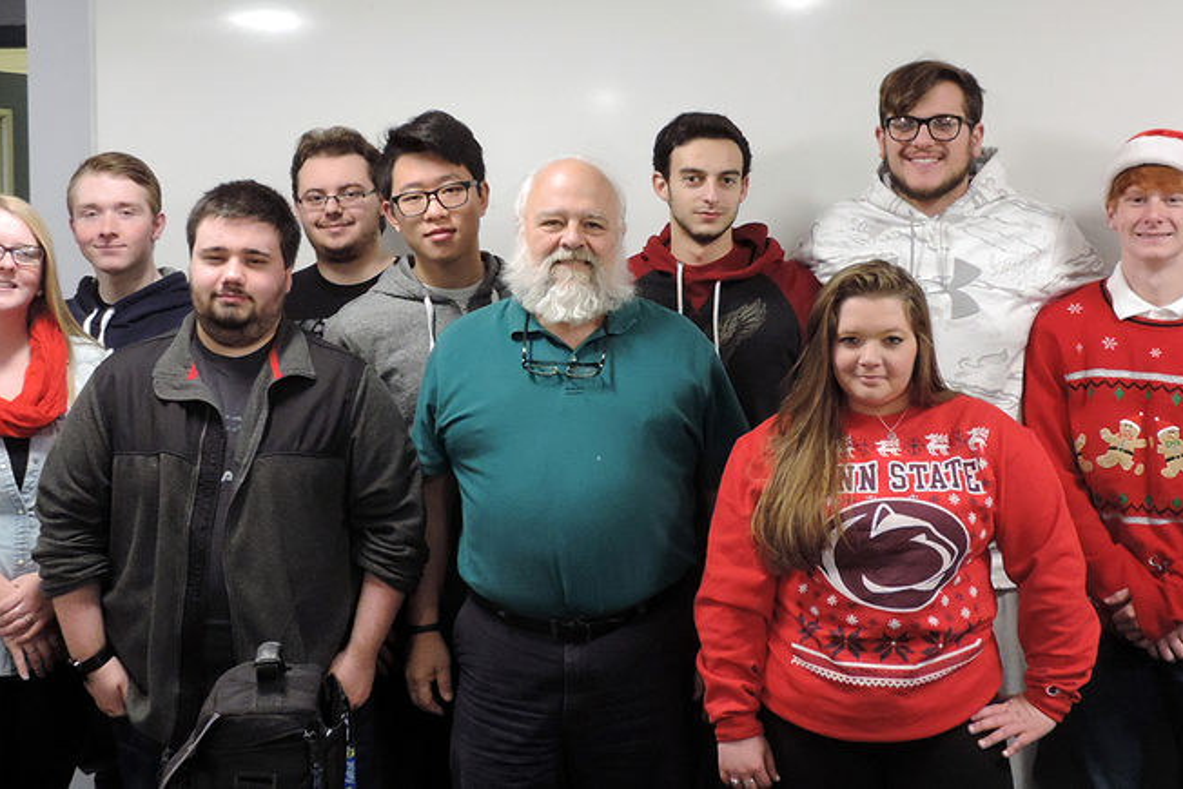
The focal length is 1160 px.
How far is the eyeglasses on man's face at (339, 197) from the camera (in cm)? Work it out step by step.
Opposite edges: (297, 201), (371, 195)
Actual span: about 17.1 cm
Span in pixels = sqrt((371 - 297)^2 + (201 - 195)^2) = 74 px
Distance from the camera = focal length * actual span / span in pixels = 1160 * 17.1 / 74 = 268.1 cm
